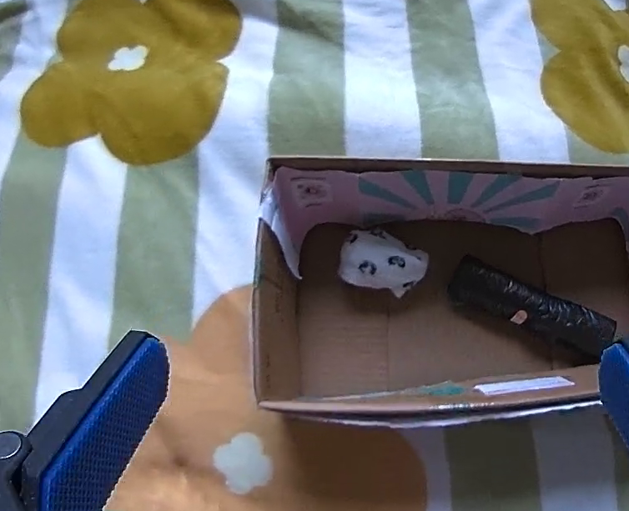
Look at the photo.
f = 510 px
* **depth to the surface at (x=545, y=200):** 389 mm.
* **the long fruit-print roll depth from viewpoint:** No long fruit-print roll in view.
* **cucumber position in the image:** Not in view.
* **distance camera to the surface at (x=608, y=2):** 520 mm.
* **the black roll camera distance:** 405 mm.
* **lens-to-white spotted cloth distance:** 416 mm.
